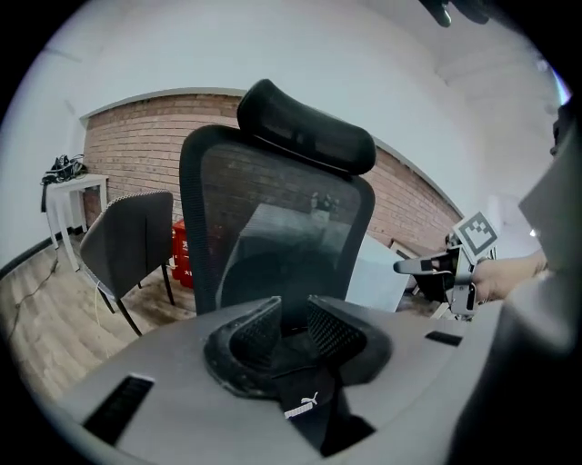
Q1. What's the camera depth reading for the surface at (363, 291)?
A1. roughly 515 mm

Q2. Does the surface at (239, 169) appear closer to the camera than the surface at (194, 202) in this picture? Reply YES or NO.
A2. NO

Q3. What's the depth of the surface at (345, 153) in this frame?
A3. roughly 299 mm

